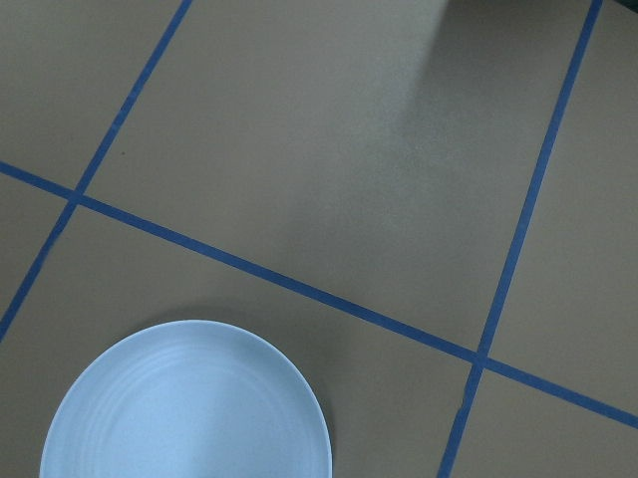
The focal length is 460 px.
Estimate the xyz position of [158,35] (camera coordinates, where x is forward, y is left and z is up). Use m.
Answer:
(0.482, 0.170, 0.212)

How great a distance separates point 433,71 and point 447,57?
22mm

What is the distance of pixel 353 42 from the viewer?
481 millimetres

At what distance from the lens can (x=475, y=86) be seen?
1.541ft

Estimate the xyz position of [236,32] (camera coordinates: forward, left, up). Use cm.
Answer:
(48.3, 8.8, 21.6)

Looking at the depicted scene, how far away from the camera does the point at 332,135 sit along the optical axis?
0.457 m

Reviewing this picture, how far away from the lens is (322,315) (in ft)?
1.371

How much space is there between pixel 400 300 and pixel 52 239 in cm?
32.9

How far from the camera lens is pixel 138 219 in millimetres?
436

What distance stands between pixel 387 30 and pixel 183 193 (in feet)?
0.888

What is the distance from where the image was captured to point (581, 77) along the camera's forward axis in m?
0.473

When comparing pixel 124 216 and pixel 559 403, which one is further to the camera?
pixel 124 216

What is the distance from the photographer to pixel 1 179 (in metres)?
0.445

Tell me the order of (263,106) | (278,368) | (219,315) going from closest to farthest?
(278,368)
(219,315)
(263,106)

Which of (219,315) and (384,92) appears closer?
(219,315)

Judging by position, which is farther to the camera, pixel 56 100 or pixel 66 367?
pixel 56 100

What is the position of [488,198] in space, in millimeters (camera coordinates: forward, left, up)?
(442, -162, 37)

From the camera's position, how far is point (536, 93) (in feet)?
1.535

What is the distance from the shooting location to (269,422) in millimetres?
392

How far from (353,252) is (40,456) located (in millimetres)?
322

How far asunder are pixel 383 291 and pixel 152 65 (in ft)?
1.075

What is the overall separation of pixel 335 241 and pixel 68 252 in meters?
0.249

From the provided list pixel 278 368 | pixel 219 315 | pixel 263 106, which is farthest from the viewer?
pixel 263 106
